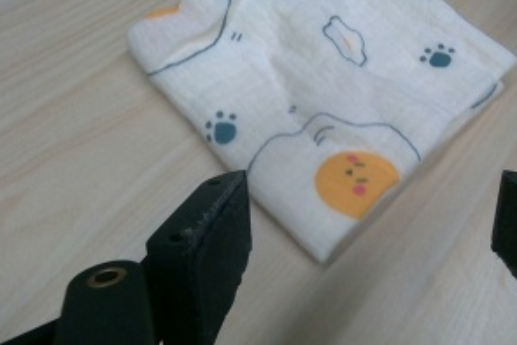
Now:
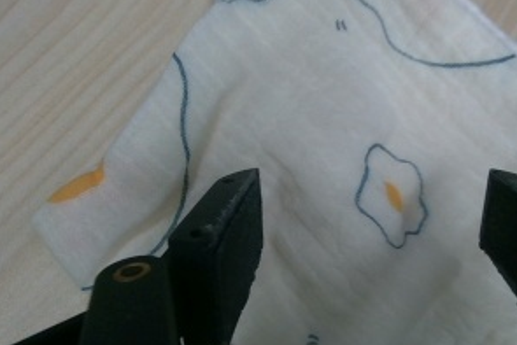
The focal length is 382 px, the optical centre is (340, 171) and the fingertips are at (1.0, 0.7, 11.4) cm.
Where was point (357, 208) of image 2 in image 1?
[324, 33]
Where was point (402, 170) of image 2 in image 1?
[352, 35]
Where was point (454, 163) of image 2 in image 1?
[384, 37]
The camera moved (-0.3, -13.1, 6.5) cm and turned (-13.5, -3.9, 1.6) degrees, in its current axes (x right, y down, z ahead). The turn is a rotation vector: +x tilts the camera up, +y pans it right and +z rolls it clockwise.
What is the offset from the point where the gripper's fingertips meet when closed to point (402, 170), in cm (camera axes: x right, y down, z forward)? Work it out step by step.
Same point in image 1: (352, 35)
Lens distortion: small
With the camera's turn undone = (352, 35) rotated by (13.5, 3.9, -1.6) degrees = (376, -80)
Shift in y = -80 - 170 = -250 px
Pixels from centre = -80 - 171 = -251 px
Depth = (focal length * move down - pixels from centre * move ahead) / shift = (382 * (-13.1) - (-251) * 6.5) / (-250) = (-5004.2 - (-1631.5)) / (-250) = -3372.7 / (-250) = 13.5 cm
Right of the camera = (x - centre x) * depth / focal length = (402 - 340) * 13.5 / 382 = 2.2 cm
Down from the camera = (y - centre y) * depth / focal length = (170 - 171) * 13.5 / 382 = 0.0 cm
From the fingertips = (right, down, depth) - fingertips = (2.2, 0.0, 13.5) - (1.0, 0.7, 11.4) = (1.2, -0.7, 2.1) cm
Between the fingers? no
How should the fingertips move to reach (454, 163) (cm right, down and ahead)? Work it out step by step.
Same point in image 1: (384, 37)
Lens distortion: small
With the camera's turn undone = (384, 37) rotated by (13.5, 3.9, -1.6) degrees = (412, -80)
Shift in y = -80 - 163 = -243 px
Pixels from centre = -80 - 171 = -251 px
Depth = (focal length * move down - pixels from centre * move ahead) / shift = (382 * (-13.1) - (-251) * 6.5) / (-243) = (-5004.2 - (-1631.5)) / (-243) = -3372.7 / (-243) = 13.9 cm
Right of the camera = (x - centre x) * depth / focal length = (454 - 340) * 13.9 / 382 = 4.1 cm
Down from the camera = (y - centre y) * depth / focal length = (163 - 171) * 13.9 / 382 = -0.3 cm
From the fingertips = (right, down, depth) - fingertips = (4.1, -0.3, 13.9) - (1.0, 0.7, 11.4) = (3.1, -1.0, 2.5) cm
Between the fingers? no
